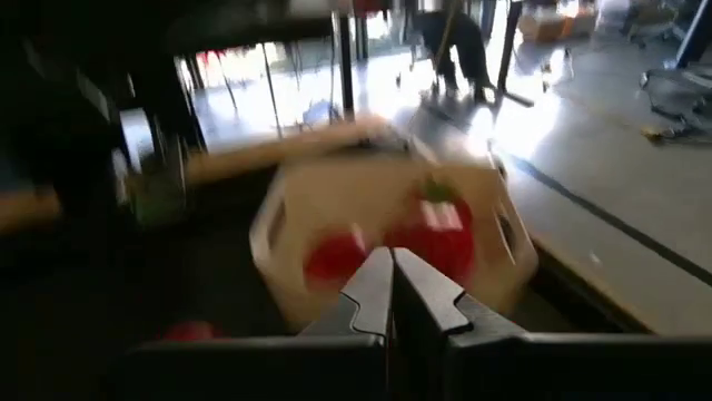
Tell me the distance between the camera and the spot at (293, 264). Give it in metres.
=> 0.33
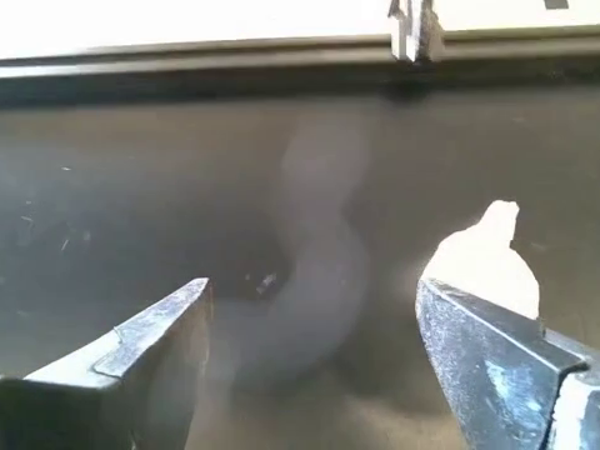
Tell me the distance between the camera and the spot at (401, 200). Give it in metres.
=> 0.22
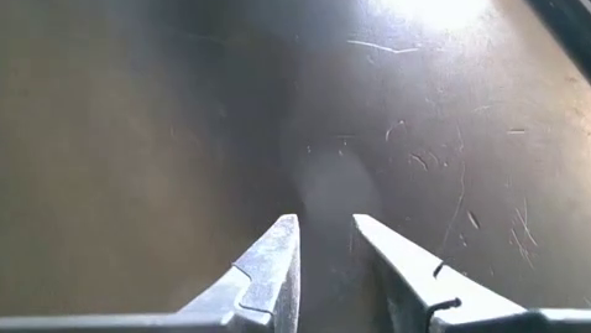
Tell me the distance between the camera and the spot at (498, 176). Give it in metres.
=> 0.25
